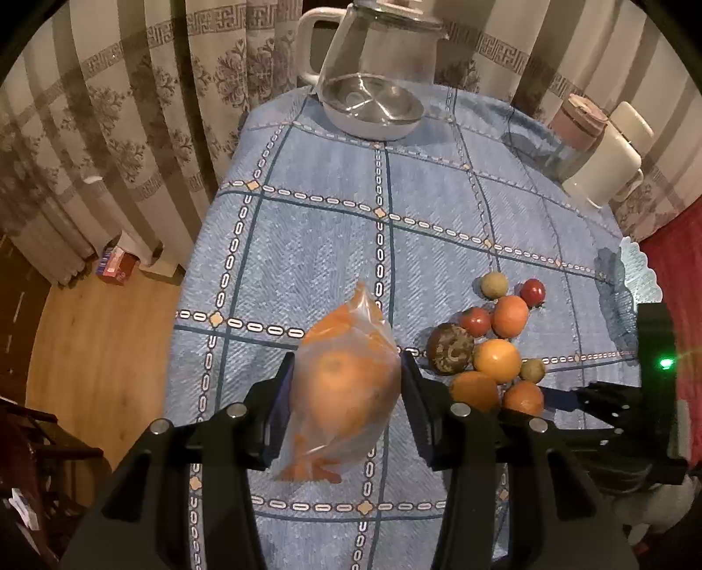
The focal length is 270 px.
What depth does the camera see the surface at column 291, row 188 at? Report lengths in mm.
The camera is 248 mm from the surface at column 291, row 188.
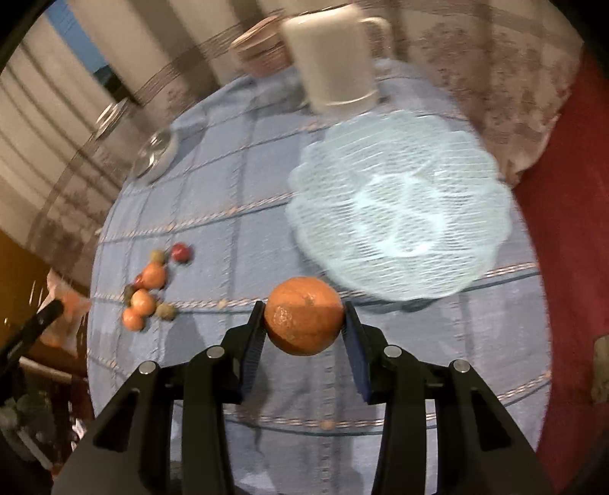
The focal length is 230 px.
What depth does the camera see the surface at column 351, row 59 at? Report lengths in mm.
The camera is 242 mm from the surface at column 351, row 59.
